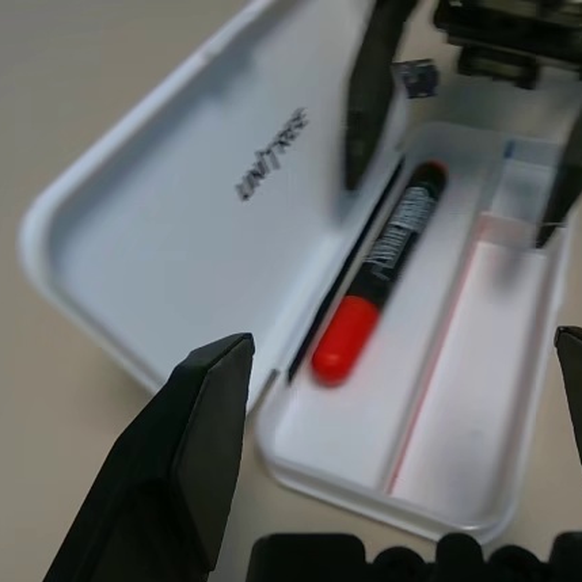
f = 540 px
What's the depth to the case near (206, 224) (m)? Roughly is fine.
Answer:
The depth is 0.18 meters.
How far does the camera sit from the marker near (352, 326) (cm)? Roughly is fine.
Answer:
I'd say 20 centimeters.
